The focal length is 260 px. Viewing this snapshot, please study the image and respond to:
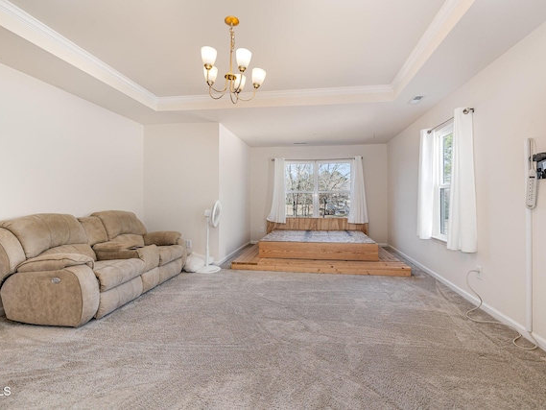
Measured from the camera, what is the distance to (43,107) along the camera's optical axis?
9.88 feet

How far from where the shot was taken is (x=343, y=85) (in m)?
3.28

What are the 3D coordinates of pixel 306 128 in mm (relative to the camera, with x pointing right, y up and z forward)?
(618, 1377, 4626)

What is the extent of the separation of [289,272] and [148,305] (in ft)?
6.48

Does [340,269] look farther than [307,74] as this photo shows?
Yes

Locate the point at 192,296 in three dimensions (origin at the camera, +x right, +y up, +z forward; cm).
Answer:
(-93, -106, 307)

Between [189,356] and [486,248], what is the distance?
2844 mm

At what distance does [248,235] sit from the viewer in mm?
6262

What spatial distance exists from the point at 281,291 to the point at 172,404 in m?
1.86

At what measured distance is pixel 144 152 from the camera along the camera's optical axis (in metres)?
4.63

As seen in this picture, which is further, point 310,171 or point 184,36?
point 310,171

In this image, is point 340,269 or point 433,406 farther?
point 340,269

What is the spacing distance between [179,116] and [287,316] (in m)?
3.34

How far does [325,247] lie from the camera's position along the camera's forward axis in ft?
14.2

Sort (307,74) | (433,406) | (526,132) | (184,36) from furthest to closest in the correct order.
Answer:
(307,74)
(184,36)
(526,132)
(433,406)

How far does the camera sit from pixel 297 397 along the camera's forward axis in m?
1.45

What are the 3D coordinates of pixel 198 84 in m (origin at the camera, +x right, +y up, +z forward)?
(-0.95, 1.54, 3.38)

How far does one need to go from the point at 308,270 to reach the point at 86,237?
9.54 feet

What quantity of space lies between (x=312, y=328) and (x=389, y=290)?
1401 mm

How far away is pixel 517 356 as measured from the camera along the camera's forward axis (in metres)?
1.74

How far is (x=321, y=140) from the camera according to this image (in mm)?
5630

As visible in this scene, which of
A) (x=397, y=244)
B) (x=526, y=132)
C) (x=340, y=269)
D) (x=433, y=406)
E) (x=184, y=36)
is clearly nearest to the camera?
(x=433, y=406)

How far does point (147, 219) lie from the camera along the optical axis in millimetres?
4626
